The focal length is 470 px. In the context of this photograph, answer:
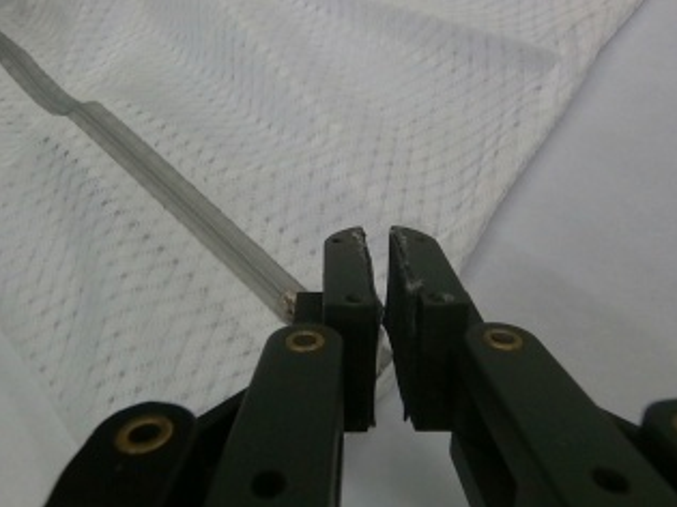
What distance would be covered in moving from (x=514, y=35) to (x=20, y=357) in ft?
0.71

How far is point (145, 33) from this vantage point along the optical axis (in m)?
0.24

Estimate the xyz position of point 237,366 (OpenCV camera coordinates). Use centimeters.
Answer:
(-2.6, 2.9, 12.2)

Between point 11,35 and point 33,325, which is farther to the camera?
point 11,35

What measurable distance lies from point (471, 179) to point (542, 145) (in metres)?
0.03

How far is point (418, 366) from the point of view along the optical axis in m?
0.07

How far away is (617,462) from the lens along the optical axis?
46mm

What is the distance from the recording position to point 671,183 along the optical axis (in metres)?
0.14

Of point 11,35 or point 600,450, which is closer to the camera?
point 600,450

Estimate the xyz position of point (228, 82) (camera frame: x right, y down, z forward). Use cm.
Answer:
(-4.7, -7.3, 20.1)

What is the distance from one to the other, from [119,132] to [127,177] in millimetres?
28

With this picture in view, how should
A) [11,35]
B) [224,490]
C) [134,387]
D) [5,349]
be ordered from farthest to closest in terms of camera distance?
[11,35] → [5,349] → [134,387] → [224,490]

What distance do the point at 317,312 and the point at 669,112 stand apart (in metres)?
0.14

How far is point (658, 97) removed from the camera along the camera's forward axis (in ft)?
0.50

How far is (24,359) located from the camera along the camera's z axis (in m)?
0.16

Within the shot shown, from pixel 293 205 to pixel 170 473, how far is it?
0.383 ft

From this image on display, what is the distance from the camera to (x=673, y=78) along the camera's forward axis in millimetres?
155

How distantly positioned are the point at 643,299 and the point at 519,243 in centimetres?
3.7

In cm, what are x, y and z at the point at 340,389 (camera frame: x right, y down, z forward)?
(0.0, 1.8, 6.2)

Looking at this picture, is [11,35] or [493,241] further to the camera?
[11,35]

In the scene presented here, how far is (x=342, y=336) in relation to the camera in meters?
0.07

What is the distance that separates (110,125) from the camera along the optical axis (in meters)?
0.19

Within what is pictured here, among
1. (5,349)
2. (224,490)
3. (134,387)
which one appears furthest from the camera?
(5,349)
